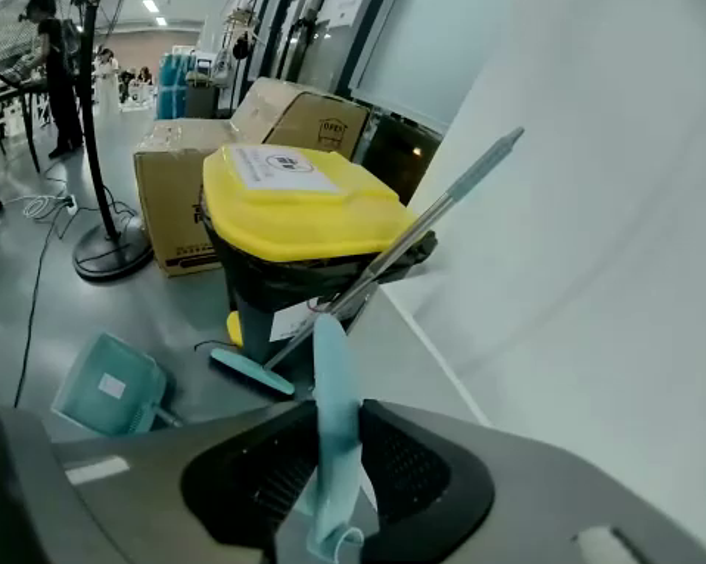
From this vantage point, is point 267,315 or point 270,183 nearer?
point 270,183

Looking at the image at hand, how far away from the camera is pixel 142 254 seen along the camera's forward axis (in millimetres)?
692

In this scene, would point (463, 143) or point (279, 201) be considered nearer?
point (279, 201)

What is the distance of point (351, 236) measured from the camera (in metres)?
0.328

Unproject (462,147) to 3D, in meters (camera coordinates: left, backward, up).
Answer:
(-0.205, -0.362, 0.251)

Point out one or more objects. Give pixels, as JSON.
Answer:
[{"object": "pan", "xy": [111, 385]}]

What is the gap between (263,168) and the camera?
0.334 m

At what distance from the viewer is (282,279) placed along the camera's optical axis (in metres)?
0.302

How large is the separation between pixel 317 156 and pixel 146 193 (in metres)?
0.522

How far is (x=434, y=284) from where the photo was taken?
1.505ft

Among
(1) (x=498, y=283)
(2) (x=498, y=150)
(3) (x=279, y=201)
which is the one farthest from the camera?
(1) (x=498, y=283)

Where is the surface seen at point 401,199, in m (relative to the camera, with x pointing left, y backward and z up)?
(-0.275, -1.209, 0.466)

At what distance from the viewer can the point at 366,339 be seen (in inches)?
14.62

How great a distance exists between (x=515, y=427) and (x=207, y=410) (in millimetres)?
762

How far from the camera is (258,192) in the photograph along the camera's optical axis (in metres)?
0.281

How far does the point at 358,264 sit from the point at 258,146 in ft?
1.104

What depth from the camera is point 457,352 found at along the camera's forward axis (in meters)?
0.447

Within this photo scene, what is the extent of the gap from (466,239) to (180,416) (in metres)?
0.822
